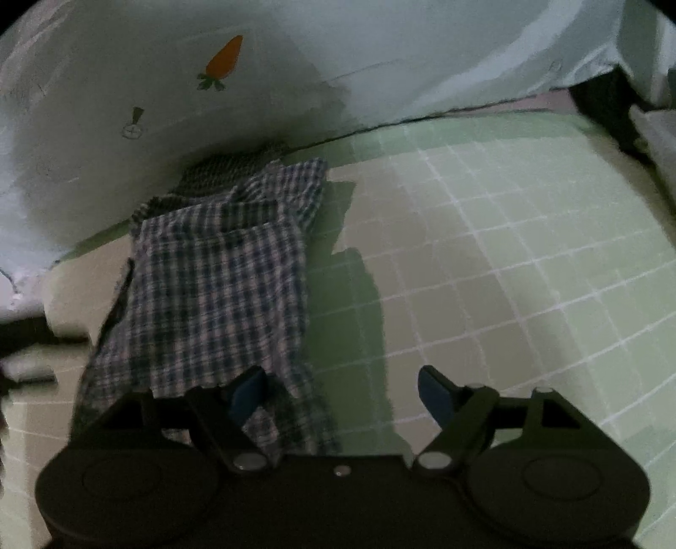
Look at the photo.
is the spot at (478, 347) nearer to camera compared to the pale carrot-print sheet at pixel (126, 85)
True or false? True
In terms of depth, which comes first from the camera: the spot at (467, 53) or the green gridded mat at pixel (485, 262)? green gridded mat at pixel (485, 262)
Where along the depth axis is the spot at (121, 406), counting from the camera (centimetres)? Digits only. 7.0
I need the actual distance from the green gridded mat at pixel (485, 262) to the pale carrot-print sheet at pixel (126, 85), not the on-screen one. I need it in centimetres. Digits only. 41.3
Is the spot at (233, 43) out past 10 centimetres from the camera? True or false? True
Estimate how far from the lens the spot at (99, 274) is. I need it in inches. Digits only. 14.5
